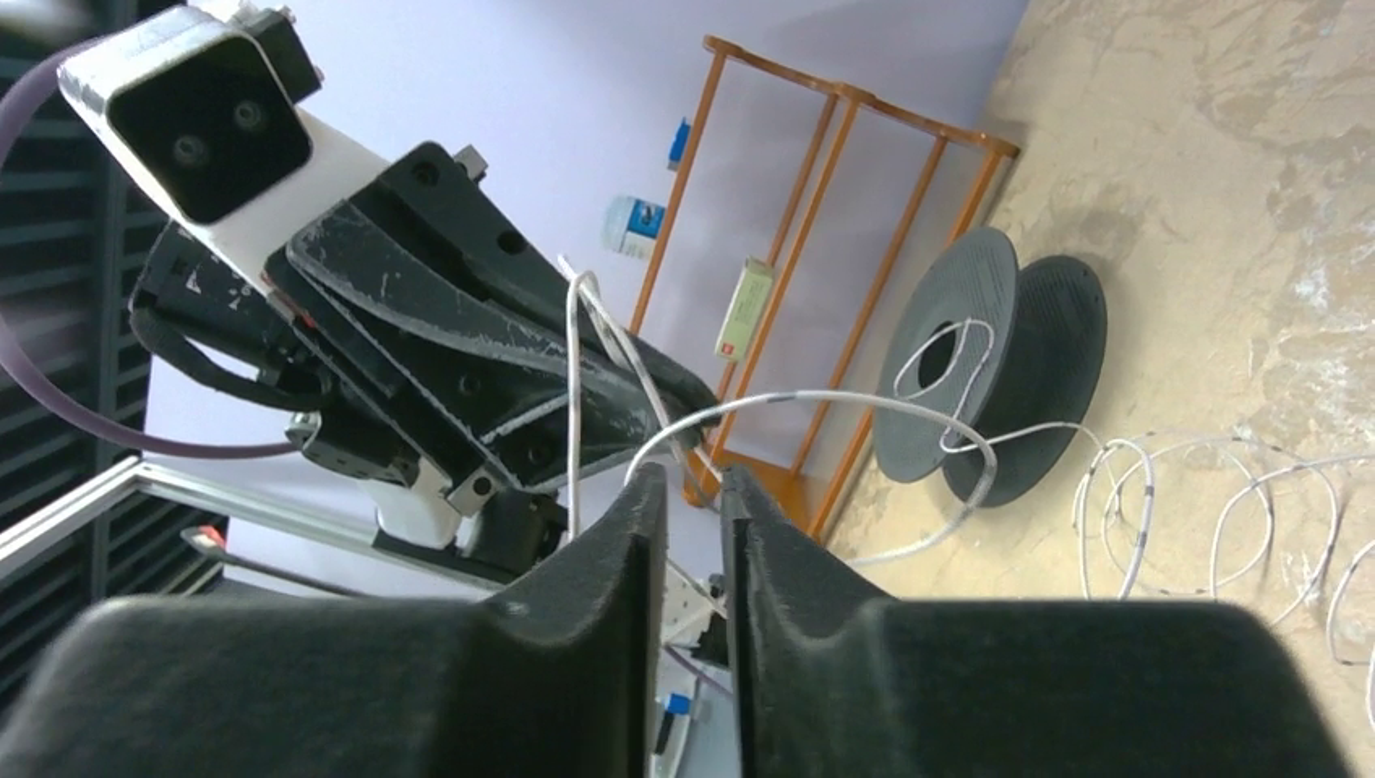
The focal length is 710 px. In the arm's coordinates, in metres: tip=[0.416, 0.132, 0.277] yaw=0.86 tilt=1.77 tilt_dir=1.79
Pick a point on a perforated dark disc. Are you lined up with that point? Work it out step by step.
Perforated dark disc: pixel (1048, 380)
Going straight down, the gripper lands: right of the picture
Offset right in the picture ≈ 0.034 m (measured in the arm's xy plane; from this camera angle, the point appears left of the landing spot)
Offset up in the picture ≈ 0.331 m
Picture right, in the arm's axes = (cos(yaw), sin(yaw)) = (cos(0.86), sin(0.86)) = (0.652, 0.758)
Picture up, in the arm's axes = (-sin(yaw), cos(yaw)) = (-0.758, 0.652)
Move = offset right × picture right + offset up × picture up = 0.034 × (0.652, 0.758) + 0.331 × (-0.758, 0.652) = (-0.229, 0.242) m
Target = tip + move = (0.416, 0.132) + (-0.229, 0.242) = (0.187, 0.374) m
Distance to move = √((-0.229)² + 0.242²) = 0.333 m
Lined up (within 0.02 m)? 0.333 ≥ 0.02, so no
